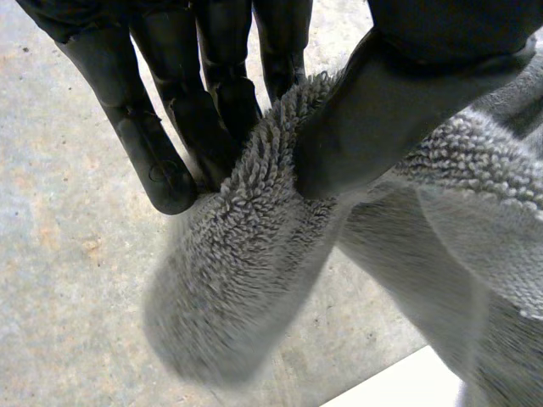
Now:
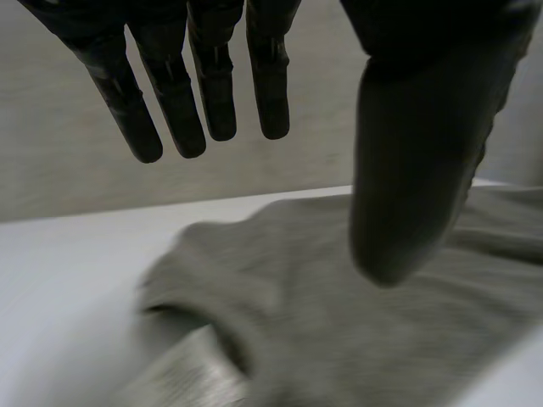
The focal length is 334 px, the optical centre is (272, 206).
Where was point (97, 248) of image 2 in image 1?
out of view
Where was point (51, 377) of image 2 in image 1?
out of view
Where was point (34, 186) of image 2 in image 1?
out of view
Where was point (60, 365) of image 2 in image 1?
out of view
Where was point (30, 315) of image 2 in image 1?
out of view
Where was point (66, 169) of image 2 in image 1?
out of view
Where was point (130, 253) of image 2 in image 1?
out of view
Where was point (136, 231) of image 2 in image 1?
out of view
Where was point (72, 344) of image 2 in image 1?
out of view
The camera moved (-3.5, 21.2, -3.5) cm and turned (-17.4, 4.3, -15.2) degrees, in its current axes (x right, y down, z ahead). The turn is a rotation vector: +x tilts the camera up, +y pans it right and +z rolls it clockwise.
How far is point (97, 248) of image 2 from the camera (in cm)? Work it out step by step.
In image 1: out of view, so can't triangulate
Depth by eye ≈ 47.1 cm
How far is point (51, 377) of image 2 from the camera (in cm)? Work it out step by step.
In image 1: out of view, so can't triangulate
Depth by eye ≈ 24.9 cm
